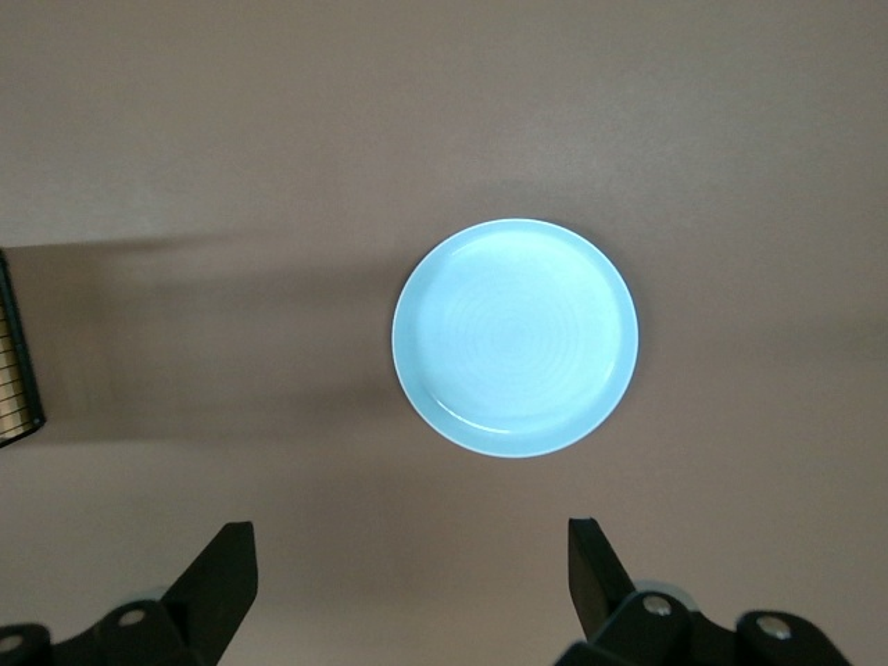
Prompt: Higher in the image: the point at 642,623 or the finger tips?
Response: The finger tips

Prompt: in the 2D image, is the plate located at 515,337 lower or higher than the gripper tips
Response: Higher

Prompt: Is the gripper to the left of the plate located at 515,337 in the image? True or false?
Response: True

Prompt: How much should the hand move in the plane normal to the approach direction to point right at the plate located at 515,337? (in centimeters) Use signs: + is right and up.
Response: [6.6, 2.8]

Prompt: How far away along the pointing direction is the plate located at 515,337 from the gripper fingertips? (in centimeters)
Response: 25.8

